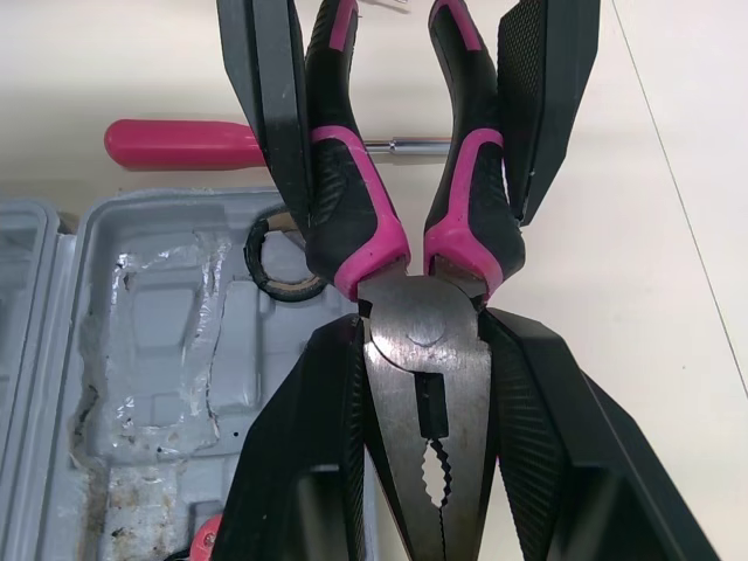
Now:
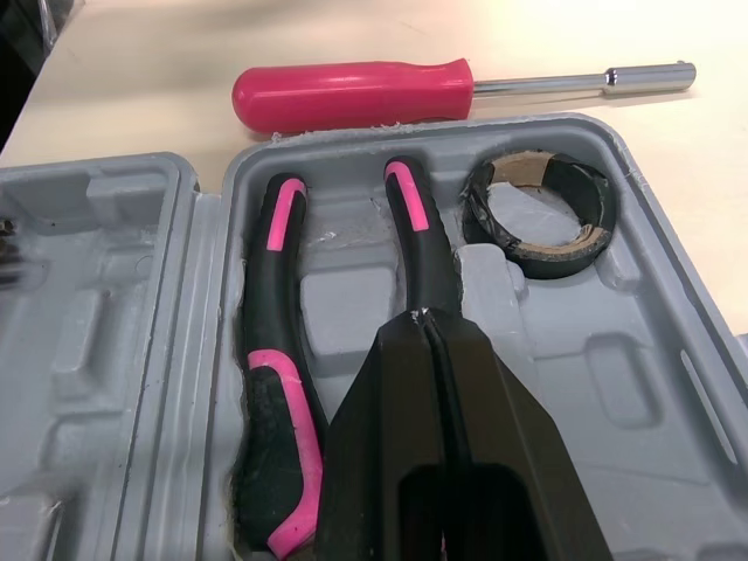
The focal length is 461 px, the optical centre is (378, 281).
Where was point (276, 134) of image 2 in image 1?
[130, 173]
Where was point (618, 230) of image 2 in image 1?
hidden
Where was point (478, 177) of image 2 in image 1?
[253, 231]
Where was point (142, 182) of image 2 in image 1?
[20, 221]
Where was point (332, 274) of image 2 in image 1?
[154, 291]
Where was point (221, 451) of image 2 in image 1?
[67, 406]
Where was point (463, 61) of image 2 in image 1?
hidden
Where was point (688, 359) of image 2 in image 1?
hidden
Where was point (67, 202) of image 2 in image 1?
out of view
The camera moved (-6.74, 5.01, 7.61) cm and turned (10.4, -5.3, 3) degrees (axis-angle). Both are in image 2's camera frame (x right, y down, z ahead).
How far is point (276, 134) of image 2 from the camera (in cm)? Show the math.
In image 1: (130, 173)
Lens distortion: small
With the camera's turn undone = (130, 173) rotated by (-10.4, 5.3, -3) degrees = (185, 272)
Shift in y = 272 - 134 = 138 px
Pixels from centre = 272 - 281 = -9 px
Depth = (focal length * move down - pixels from centre * move ahead) / shift = (461 * 5.01 - (-9) * 7.61) / 138 = (2309.61 - (-68.49)) / 138 = 2378.1 / 138 = 17.2 cm
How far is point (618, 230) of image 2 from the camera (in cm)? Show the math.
In image 1: hidden, so can't triangulate
Depth: about 13.3 cm
